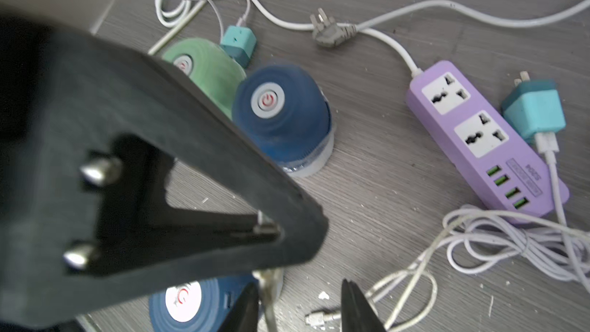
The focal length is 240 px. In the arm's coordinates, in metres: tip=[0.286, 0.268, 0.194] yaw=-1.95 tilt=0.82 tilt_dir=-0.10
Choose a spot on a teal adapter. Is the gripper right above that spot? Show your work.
Teal adapter: at (533, 110)
Spot straight below the gripper: (352, 260)
Error right in the image ≈ 0.166 m
Error up in the image ≈ 0.120 m
Image right, in the arm's axes = (cos(yaw), sin(yaw)) = (cos(-1.95), sin(-1.95)) = (-0.370, -0.929)
Image up, in the arm's axes = (-sin(yaw), cos(yaw)) = (0.929, -0.370)
Move = error right * image right + error up * image up = 0.166 * (-0.370, -0.929) + 0.120 * (0.929, -0.370) = (0.050, -0.199) m
Goal = tip + move = (0.286, 0.268) + (0.050, -0.199) = (0.336, 0.069) m
Length of the move = sqrt(0.050^2 + (-0.199)^2) = 0.205 m
Lined up (within 0.02 m)? 0.205 >= 0.02, so no
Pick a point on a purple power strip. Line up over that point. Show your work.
Purple power strip: at (477, 138)
Spot straight below the gripper: (352, 260)
Error right in the image ≈ 0.125 m
Error up in the image ≈ 0.106 m
Image right, in the arm's axes = (cos(yaw), sin(yaw)) = (cos(-1.95), sin(-1.95)) = (-0.370, -0.929)
Image up, in the arm's axes = (-sin(yaw), cos(yaw)) = (0.929, -0.370)
Move = error right * image right + error up * image up = 0.125 * (-0.370, -0.929) + 0.106 * (0.929, -0.370) = (0.052, -0.155) m
Goal = tip + move = (0.286, 0.268) + (0.052, -0.155) = (0.338, 0.113) m
Length of the move = sqrt(0.052^2 + (-0.155)^2) = 0.163 m
Lined up already (within 0.02 m)? 0.163 >= 0.02, so no
